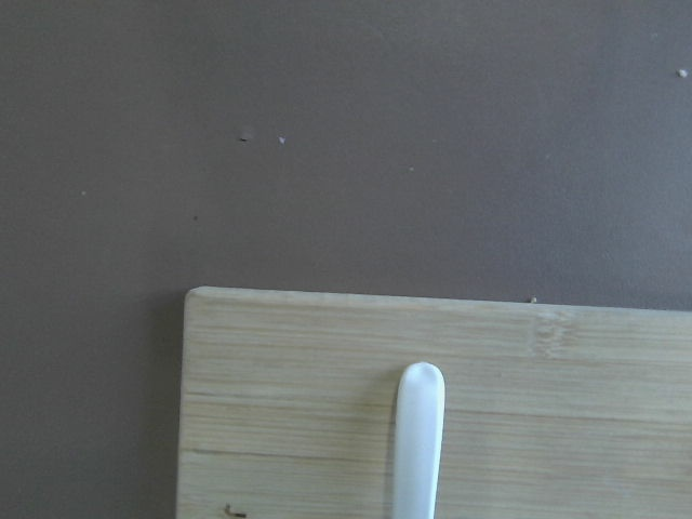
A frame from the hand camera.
(1) What's the distance from my viewpoint to the surface at (84, 178)? Answer in a sentence.
Solution: The camera is 215 millimetres from the surface at (84, 178).
(2) From the camera, how far is the surface at (253, 101)? Tell me briefly.
Solution: Somewhere near 212 millimetres.
(3) Is the surface at (447, 323) more than 400 millimetres from where the picture was taken? Yes or no?
Solution: no
(4) Please tell me the depth of the surface at (249, 368) as seen from the camera. Tell me briefly.
Solution: 198 millimetres.
(5) The surface at (351, 160) is how far from the camera? Answer in a sentence.
Solution: It's 211 millimetres away.
(6) If I'm looking through this camera, how far away is the surface at (600, 136)? Answer in a sentence.
Solution: It's about 208 millimetres away.
